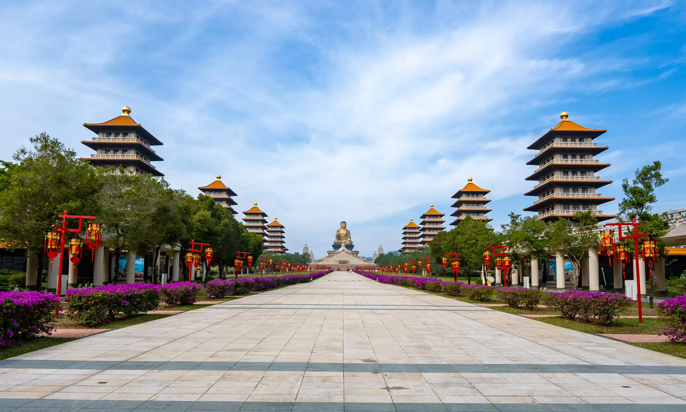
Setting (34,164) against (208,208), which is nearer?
(34,164)

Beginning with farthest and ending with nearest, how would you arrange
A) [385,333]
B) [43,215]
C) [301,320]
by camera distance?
1. [43,215]
2. [301,320]
3. [385,333]

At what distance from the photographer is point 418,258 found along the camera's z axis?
77.7m

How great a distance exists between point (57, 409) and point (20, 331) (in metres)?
5.11

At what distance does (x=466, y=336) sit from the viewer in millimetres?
11242

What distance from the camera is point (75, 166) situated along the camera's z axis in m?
23.4

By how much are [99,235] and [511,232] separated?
3126 cm

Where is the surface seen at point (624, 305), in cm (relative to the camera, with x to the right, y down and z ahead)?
(849, 299, 1309)

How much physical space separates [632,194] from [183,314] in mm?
20673

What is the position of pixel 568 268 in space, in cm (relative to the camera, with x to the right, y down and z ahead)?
(2400, 664, 4616)

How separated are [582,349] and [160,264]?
1940 inches

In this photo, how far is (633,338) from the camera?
11039mm

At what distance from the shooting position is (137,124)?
194 feet

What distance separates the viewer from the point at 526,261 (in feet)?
152

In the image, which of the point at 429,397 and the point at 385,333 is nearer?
the point at 429,397

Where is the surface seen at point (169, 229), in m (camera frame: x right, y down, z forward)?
(-11.81, 1.63, 29.55)

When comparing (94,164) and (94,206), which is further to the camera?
(94,164)

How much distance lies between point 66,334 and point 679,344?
14611 millimetres

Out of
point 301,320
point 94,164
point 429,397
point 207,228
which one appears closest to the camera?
point 429,397

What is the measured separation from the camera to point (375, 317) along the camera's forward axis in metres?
15.8

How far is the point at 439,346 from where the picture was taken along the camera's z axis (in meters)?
9.74

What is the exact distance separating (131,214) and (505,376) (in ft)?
83.5

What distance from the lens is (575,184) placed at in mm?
54875
